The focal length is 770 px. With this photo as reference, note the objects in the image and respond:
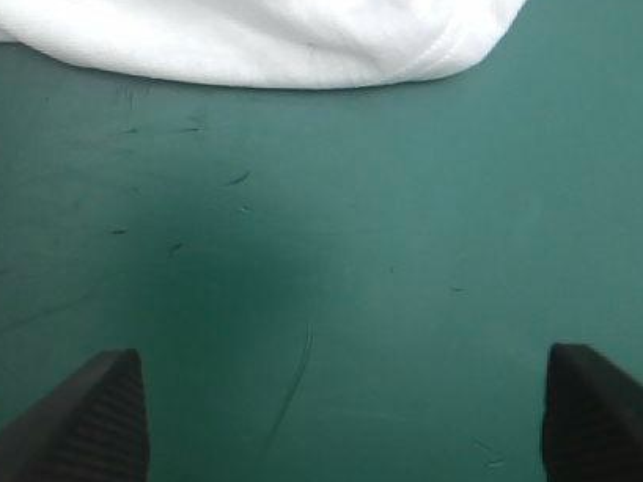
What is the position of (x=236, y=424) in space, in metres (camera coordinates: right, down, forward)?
(-0.029, 0.064, 0.274)

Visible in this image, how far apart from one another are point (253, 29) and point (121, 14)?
1.63 inches

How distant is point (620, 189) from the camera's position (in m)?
0.293

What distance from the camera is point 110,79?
259 millimetres

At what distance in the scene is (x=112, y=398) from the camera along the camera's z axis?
10.7cm

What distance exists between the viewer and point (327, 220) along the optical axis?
0.275 metres

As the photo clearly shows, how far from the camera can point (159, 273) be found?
26.6 cm

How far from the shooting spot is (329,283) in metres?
0.276

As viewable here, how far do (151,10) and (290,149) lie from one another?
6.5 cm

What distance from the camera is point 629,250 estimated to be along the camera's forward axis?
11.61 inches

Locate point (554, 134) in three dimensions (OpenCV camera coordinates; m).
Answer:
(0.086, -0.040, 0.287)

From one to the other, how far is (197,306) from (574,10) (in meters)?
0.175

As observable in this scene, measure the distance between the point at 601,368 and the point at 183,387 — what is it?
18.6cm

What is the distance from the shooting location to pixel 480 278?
0.286m

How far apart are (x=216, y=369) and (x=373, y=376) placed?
0.184 ft

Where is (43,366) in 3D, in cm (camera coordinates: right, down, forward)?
(-9.2, 4.1, 26.2)

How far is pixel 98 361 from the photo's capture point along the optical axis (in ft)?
0.377

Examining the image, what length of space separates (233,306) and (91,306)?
4.7cm
